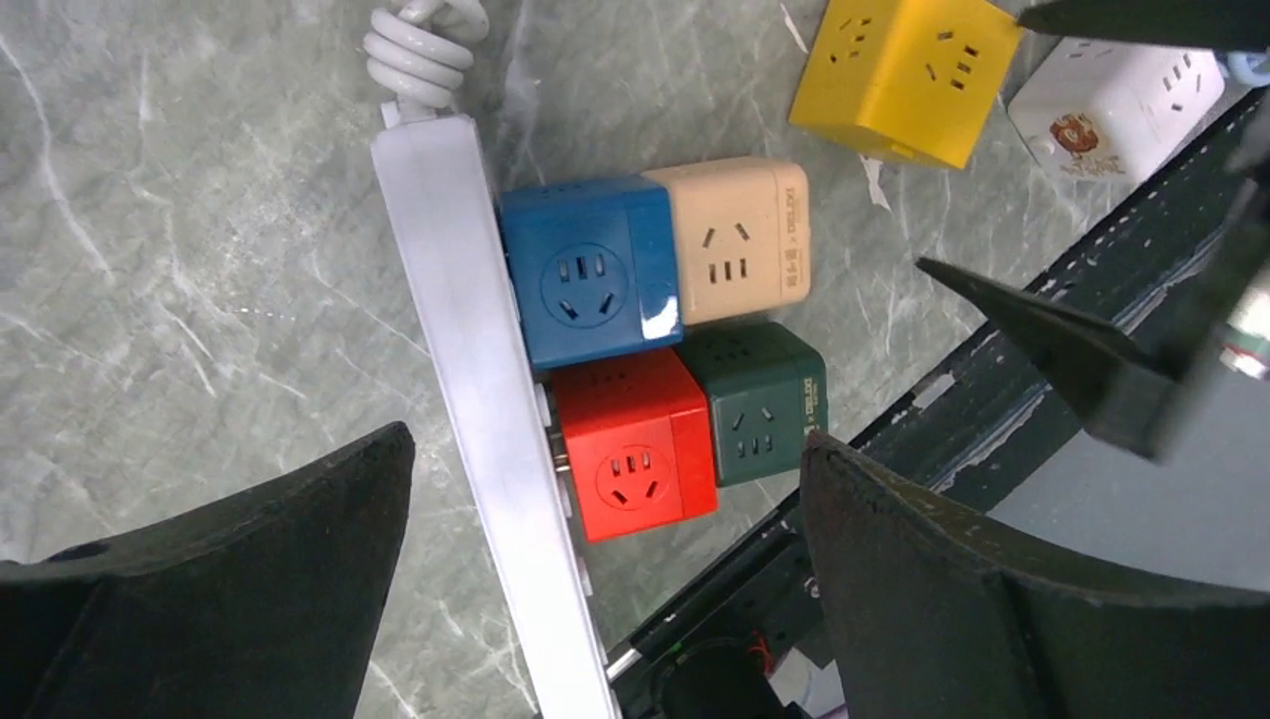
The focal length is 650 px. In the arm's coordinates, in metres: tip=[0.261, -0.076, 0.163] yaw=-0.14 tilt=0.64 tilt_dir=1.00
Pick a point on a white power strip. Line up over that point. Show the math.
White power strip: at (476, 345)
Spot straight below the gripper: (543, 336)
Offset right in the picture ≈ -0.024 m
Offset up in the picture ≈ 0.004 m
Picture right, in the arm's axes = (cos(yaw), sin(yaw)) = (cos(-0.14), sin(-0.14)) = (0.990, -0.140)
Picture up, in the arm's axes = (-sin(yaw), cos(yaw)) = (0.140, 0.990)
Move = offset right · picture right + offset up · picture up = -0.024 · (0.990, -0.140) + 0.004 · (0.140, 0.990) = (-0.023, 0.007) m
New position = tip + move = (0.261, -0.076) + (-0.023, 0.007) = (0.238, -0.069) m
Distance to move = √((-0.023)² + 0.007²) = 0.024 m
Lined up already (within 0.02 m)? 0.024 ≥ 0.02, so no
